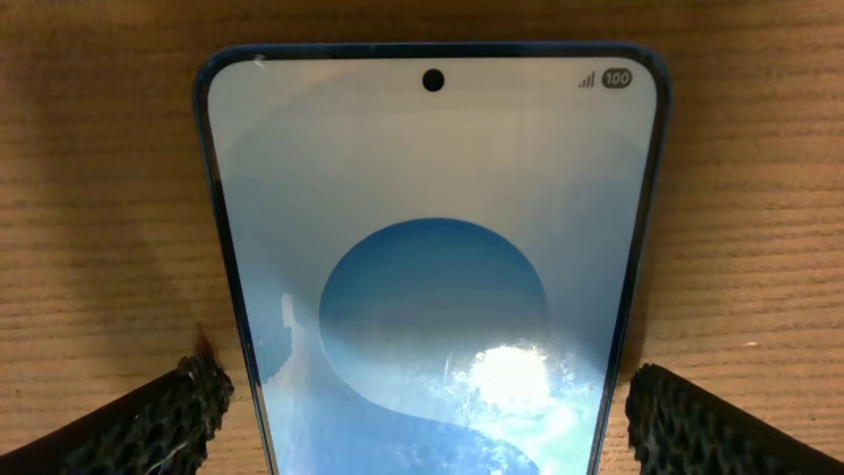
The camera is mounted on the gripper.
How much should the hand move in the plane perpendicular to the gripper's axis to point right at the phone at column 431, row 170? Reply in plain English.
0.2 centimetres to the right and 5.0 centimetres up, roughly.

